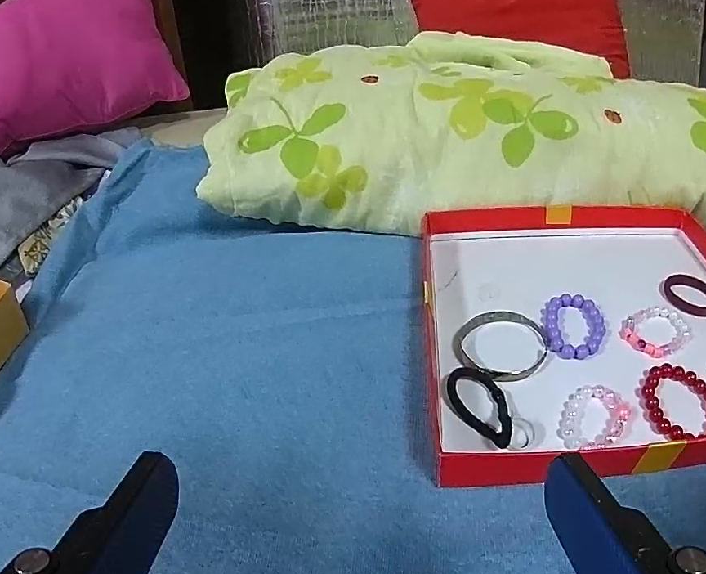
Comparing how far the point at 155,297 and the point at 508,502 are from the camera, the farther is the point at 155,297.
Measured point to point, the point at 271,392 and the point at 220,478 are 7 cm apart.
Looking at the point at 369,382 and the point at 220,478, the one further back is the point at 369,382.
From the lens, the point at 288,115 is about 49 cm away.
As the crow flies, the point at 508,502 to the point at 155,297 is 36 cm.
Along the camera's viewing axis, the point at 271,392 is 33 cm out.
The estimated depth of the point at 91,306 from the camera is 45 cm.
